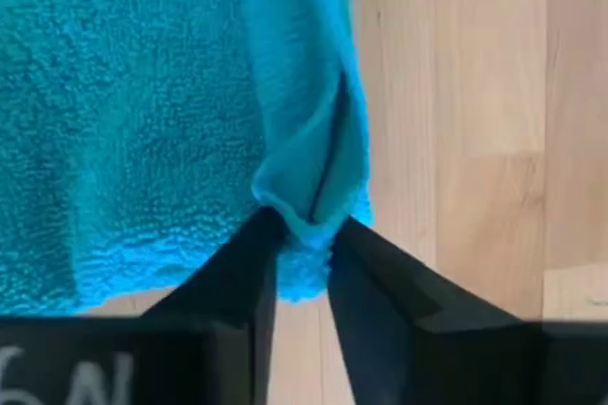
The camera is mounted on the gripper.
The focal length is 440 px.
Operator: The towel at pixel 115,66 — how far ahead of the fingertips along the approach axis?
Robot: 3.7 cm.
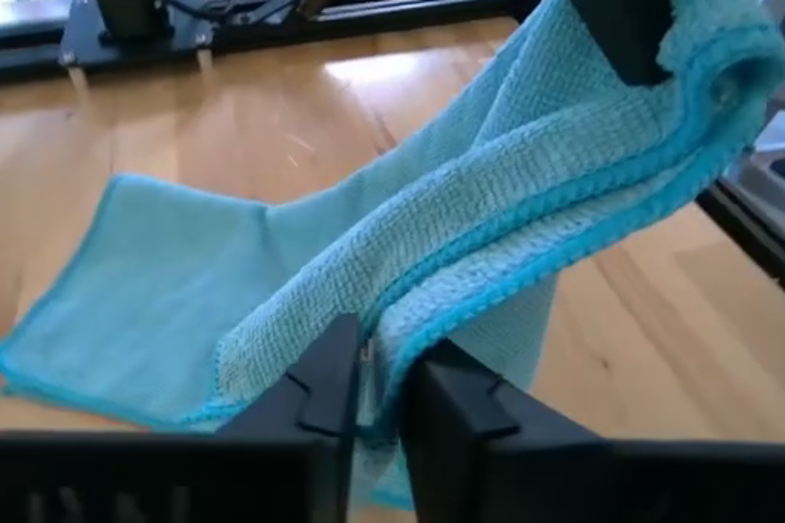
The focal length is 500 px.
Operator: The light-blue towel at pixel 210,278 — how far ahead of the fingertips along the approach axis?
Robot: 16.9 cm.
